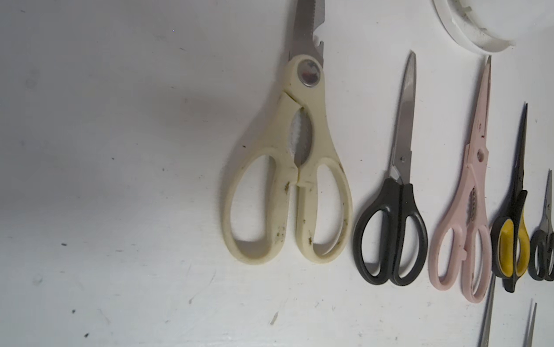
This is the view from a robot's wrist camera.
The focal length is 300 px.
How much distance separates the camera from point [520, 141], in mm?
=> Close to 273 millimeters.
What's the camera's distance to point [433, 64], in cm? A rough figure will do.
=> About 24 centimeters.
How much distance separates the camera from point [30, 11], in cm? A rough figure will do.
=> 16 centimeters, roughly.
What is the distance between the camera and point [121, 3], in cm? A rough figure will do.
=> About 17 centimeters.
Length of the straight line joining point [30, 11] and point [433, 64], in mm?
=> Close to 250 millimeters.
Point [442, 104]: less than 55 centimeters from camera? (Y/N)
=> Y.
